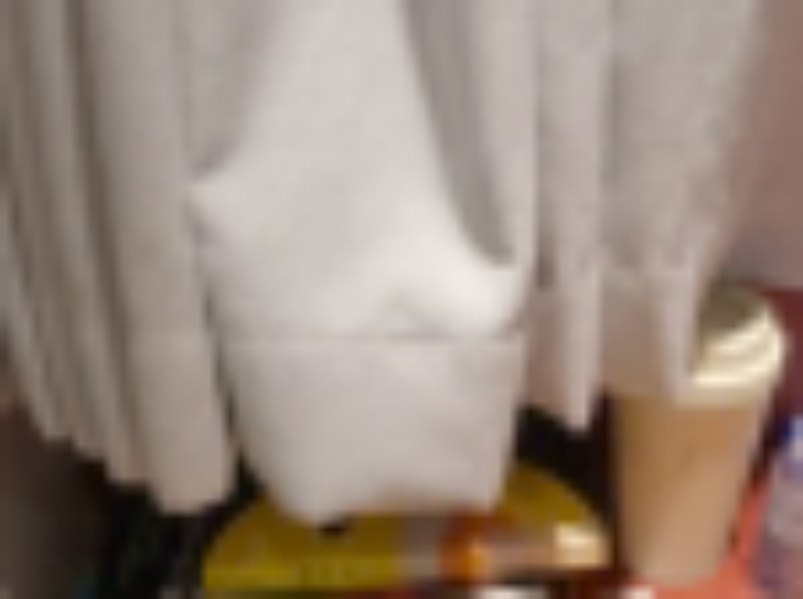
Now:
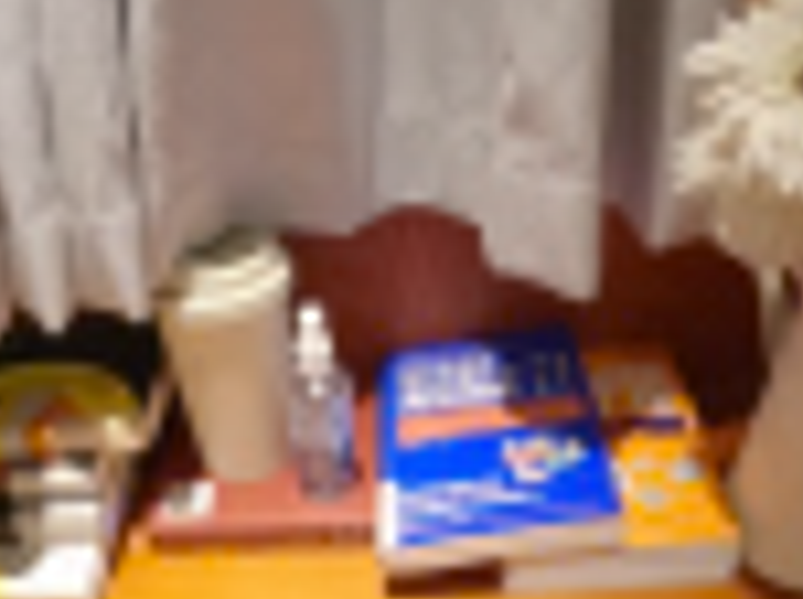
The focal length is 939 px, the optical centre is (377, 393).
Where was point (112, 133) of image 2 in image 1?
[701, 161]
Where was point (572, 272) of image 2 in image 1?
out of view
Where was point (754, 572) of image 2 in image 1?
out of view
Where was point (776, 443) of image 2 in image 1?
out of view
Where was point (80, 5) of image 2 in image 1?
out of view
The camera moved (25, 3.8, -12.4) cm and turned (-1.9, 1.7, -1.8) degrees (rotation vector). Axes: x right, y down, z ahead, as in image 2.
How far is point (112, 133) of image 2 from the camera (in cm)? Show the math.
Match in image 1: (701, 161)
Lens distortion: too large to triangulate
Depth by eye ≈ 45.5 cm
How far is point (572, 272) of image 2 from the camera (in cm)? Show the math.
Match in image 1: out of view, so can't triangulate
Depth by eye ≈ 50.4 cm
